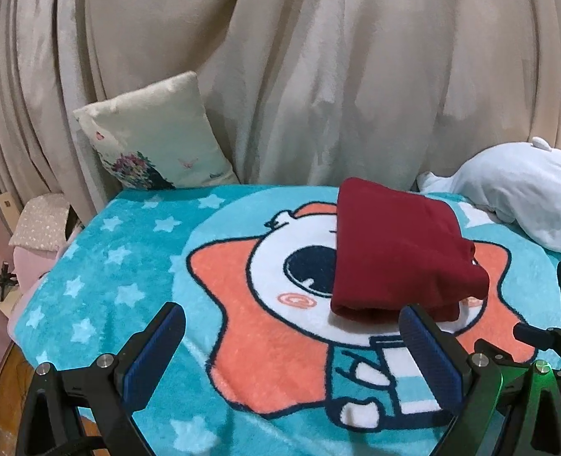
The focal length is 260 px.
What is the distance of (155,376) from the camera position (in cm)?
7.6

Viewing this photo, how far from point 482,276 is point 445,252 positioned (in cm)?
5.9

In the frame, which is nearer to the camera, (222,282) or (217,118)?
(222,282)

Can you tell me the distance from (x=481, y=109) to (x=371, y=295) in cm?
46.8

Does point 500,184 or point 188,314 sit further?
point 500,184

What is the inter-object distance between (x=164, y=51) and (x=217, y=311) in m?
0.513

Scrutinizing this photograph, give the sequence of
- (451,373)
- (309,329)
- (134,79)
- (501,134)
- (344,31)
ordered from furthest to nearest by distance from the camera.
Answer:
(134,79)
(501,134)
(344,31)
(309,329)
(451,373)

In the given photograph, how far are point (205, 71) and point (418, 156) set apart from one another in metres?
0.481

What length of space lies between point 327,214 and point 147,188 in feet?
1.367

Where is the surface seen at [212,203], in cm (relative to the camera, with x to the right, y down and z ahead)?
(-13.4, -4.8, 49.6)

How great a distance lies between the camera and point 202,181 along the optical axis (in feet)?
1.756

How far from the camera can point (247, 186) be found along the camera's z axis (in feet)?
1.757

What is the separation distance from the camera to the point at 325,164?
52.4 cm

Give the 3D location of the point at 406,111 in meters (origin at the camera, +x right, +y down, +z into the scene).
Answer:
(0.236, -0.221, 0.411)

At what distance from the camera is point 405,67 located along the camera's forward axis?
355mm

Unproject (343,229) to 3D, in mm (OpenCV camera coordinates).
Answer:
(81, 2, 326)

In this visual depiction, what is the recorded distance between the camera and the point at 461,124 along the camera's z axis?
403 mm

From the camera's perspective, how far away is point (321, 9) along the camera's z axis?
333 millimetres

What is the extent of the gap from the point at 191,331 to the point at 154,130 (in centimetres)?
34.4

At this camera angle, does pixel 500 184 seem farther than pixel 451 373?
Yes

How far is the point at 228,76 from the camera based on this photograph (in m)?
0.423

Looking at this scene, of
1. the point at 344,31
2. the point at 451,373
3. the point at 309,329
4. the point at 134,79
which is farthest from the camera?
the point at 134,79

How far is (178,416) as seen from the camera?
7.67 inches
